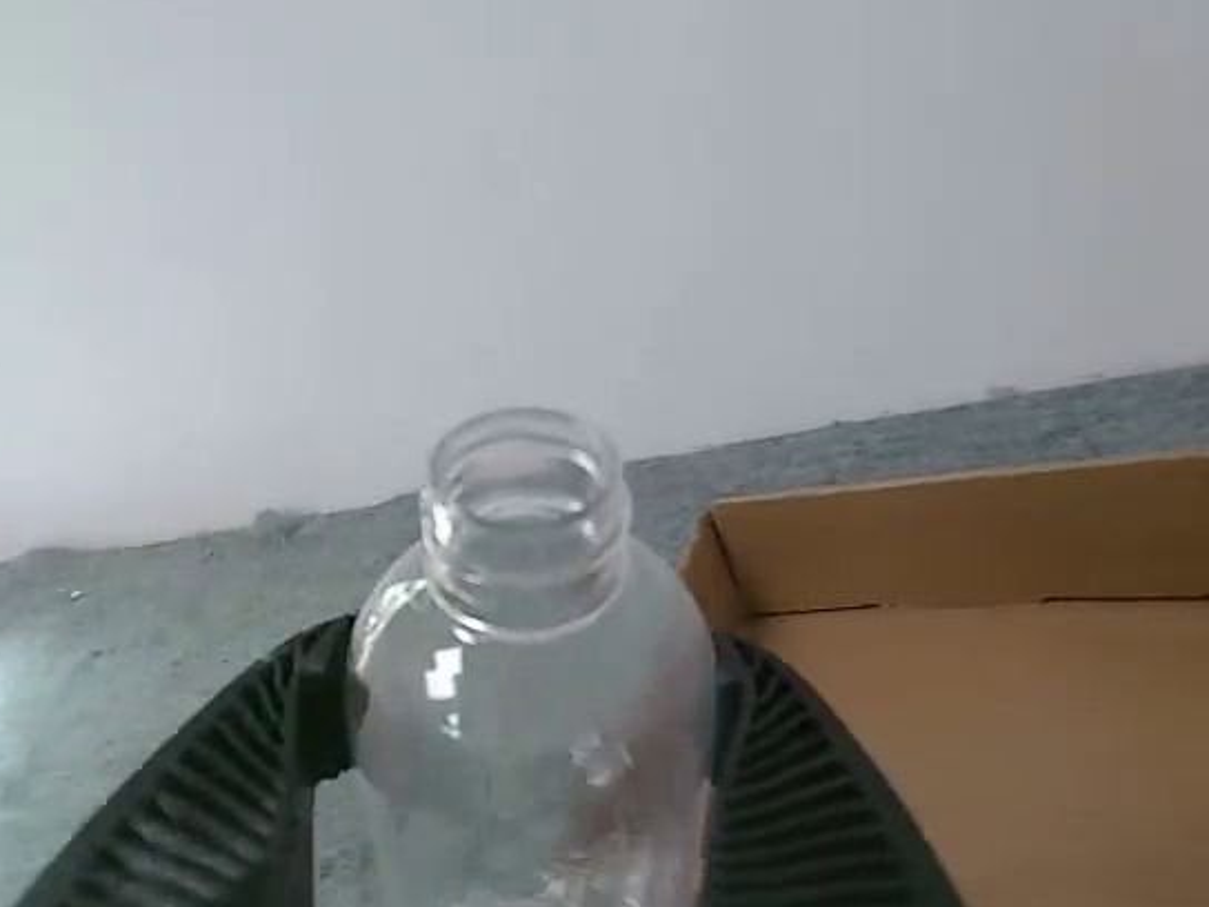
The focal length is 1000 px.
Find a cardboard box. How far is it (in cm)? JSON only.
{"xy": [1003, 625], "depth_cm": 33.5}
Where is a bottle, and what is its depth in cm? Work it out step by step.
Pixel: (530, 705)
Edge pixels: (350, 695), (712, 695)
Apparent size = 712 - 350 = 362 px
True size ~ 4.2 cm
Distance = focal length * true size / apparent size = 1000 * 4.2 / 362 = 11.6 cm
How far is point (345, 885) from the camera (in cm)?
34.9
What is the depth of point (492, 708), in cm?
10.9
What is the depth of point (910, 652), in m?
0.341
